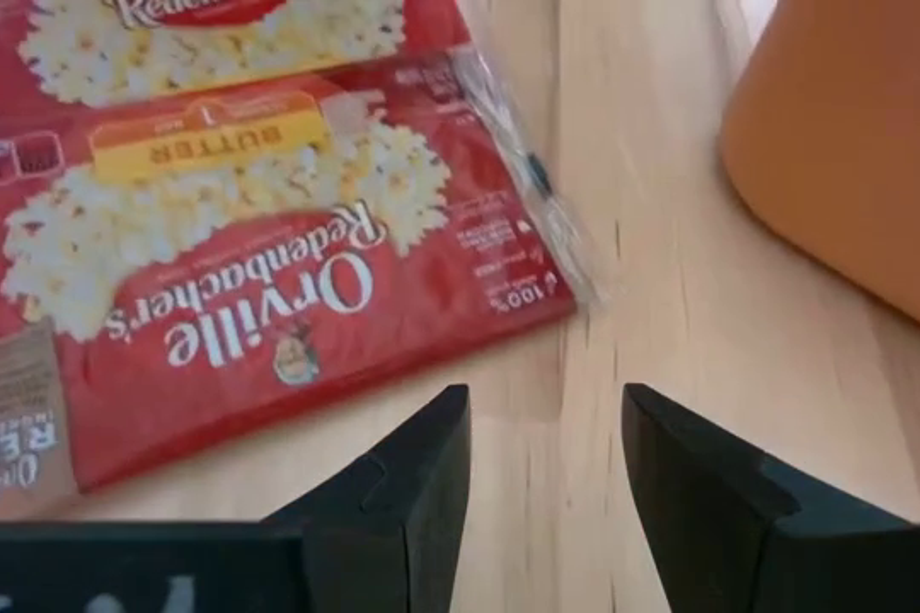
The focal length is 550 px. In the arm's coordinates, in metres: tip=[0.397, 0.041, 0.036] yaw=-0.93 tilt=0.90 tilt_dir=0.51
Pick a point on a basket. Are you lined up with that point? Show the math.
Basket: at (914, 188)
Going straight down, the gripper lands at: (518, 459)
Error right in the picture ≈ 0.099 m
Error up in the picture ≈ 0.064 m
Picture right, in the arm's axes = (cos(yaw), sin(yaw)) = (cos(-0.93), sin(-0.93)) = (0.598, -0.802)
Picture up, in the arm's axes = (-sin(yaw), cos(yaw)) = (0.802, 0.598)
Move = error right * picture right + error up * picture up = 0.099 * (0.598, -0.802) + 0.064 * (0.802, 0.598) = (0.111, -0.041) m
Goal = tip + move = (0.397, 0.041) + (0.111, -0.041) = (0.508, 0.000) m
Distance to move = sqrt(0.111^2 + (-0.041)^2) = 0.118 m
Lined up (within 0.02 m)? 0.118 >= 0.02, so no
